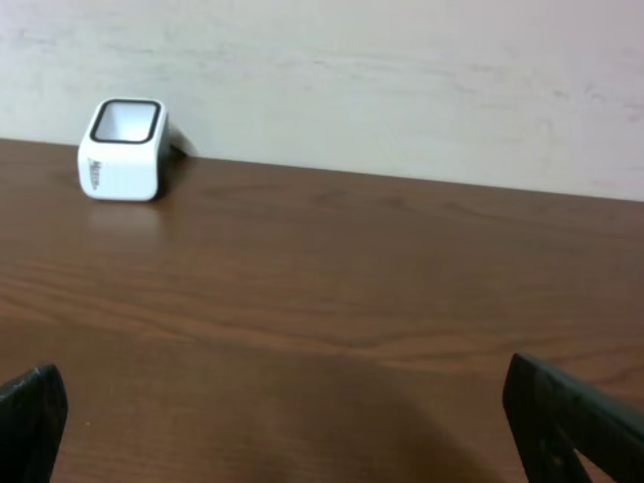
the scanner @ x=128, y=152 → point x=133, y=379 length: 26.9 centimetres
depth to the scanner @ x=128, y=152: 45.6 centimetres
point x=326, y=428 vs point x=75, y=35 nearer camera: point x=326, y=428
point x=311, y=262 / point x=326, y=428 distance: 17.8 centimetres
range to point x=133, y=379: 28.7 centimetres
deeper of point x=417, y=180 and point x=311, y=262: point x=417, y=180
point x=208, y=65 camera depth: 54.6 centimetres
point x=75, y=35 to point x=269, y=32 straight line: 25.2 centimetres
